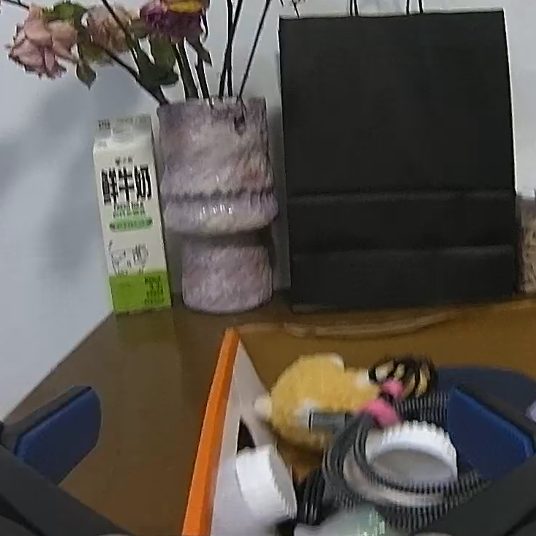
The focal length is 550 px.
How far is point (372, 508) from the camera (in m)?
0.20
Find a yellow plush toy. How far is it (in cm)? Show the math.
Position in the image: (317, 384)
Edge pixels: (278, 435), (346, 367)
Size in the image = √((346 - 278)² + (435 - 367)²) = 96 px
Physical size ≈ 5.9 cm
Depth = focal length × physical size / size in the image = 550 × 5.9 / 96 = 33.8 cm
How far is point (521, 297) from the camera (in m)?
0.59
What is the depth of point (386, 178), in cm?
58.1
